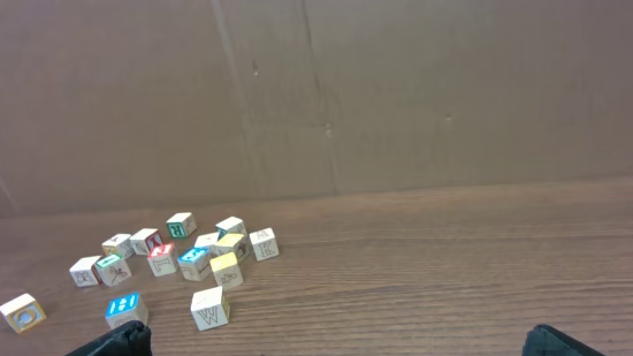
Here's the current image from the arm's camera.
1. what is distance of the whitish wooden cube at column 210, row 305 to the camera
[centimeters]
38.0 cm
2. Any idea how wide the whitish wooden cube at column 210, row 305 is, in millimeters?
36 mm
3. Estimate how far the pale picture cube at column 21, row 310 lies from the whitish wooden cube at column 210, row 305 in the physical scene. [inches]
9.7 in
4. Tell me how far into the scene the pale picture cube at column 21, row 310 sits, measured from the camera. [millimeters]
432 mm
